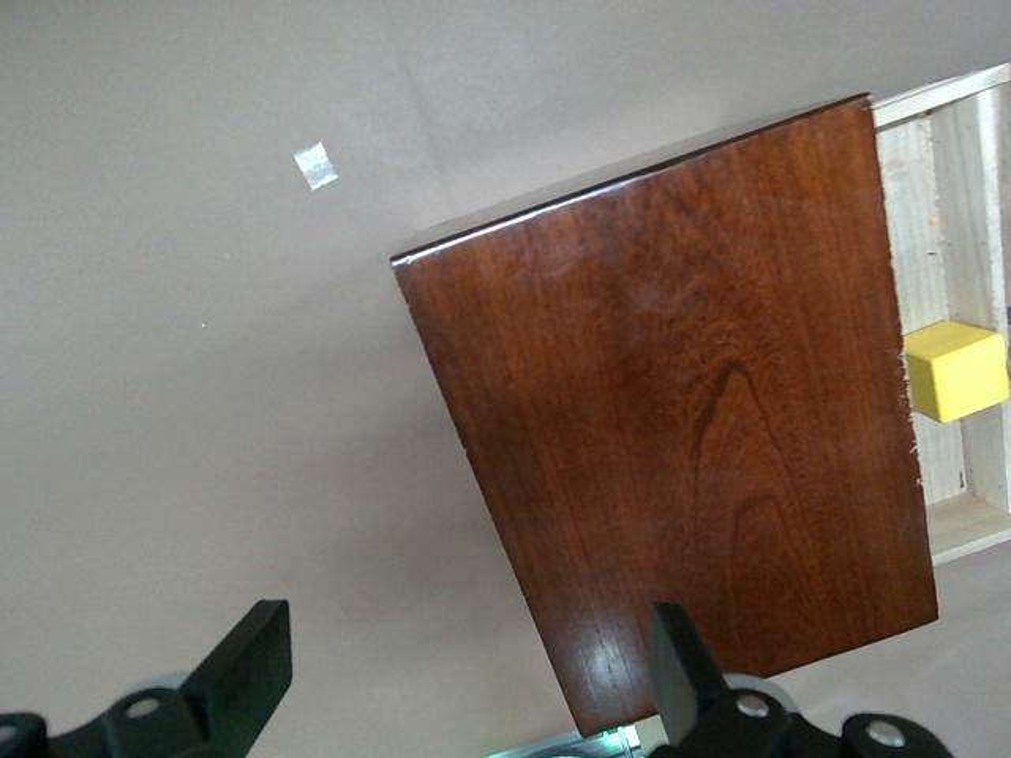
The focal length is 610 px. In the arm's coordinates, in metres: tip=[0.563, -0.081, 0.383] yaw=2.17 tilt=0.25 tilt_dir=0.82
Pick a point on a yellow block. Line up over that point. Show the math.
Yellow block: pixel (956, 359)
Spot straight below the gripper: (471, 394)
Gap right in the image ≈ 0.313 m
Gap up in the image ≈ -0.006 m (as if seen from straight overhead; perspective puts the point's pixel above the landing spot)
Image right, in the arm's axes = (cos(yaw), sin(yaw)) = (cos(2.17), sin(2.17)) = (-0.564, 0.826)
Image up, in the arm's axes = (-sin(yaw), cos(yaw)) = (-0.826, -0.564)
Move = gap right × image right + gap up × image up = 0.313 × (-0.564, 0.826) + (-0.006) × (-0.826, -0.564) = (-0.172, 0.262) m
Goal = tip + move = (0.563, -0.081) + (-0.172, 0.262) = (0.391, 0.181) m
Distance to move = √((-0.172)² + 0.262²) = 0.313 m
Already lined up (within 0.02 m)? 0.313 ≥ 0.02, so no
